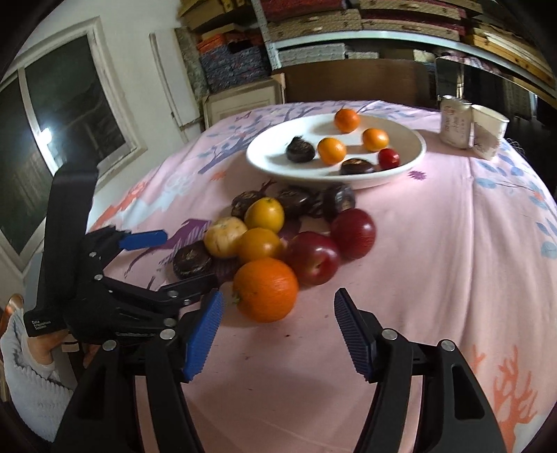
Q1. How far away from the viewer does the big orange at (266, 289) sit?
Options: 0.065 metres | 0.091 metres | 0.128 metres
A1. 0.128 metres

Q2. How far away from the viewer does the point at (360, 180) sit?
Options: 0.090 metres | 0.130 metres | 0.273 metres | 0.188 metres
A2. 0.188 metres

Q3. How far away from the viewer does the point at (276, 178) sit?
Options: 0.231 metres | 0.110 metres | 0.485 metres
A3. 0.231 metres

Q4. How far away from the viewer does the point at (185, 106) sit?
Options: 1.230 metres | 2.001 metres
A4. 1.230 metres

Q5. How far away from the viewer does the point at (300, 308) sit?
Options: 0.091 metres | 0.151 metres
A5. 0.151 metres

Q6. How far away from the viewer does the point at (217, 82) sit?
Options: 0.377 metres | 0.207 metres | 0.688 metres | 1.254 metres
A6. 1.254 metres

Q7. How far is the point at (405, 385) from where the picture was taken?
Options: 0.045 metres | 0.023 metres | 0.006 metres | 0.011 metres
A7. 0.045 metres

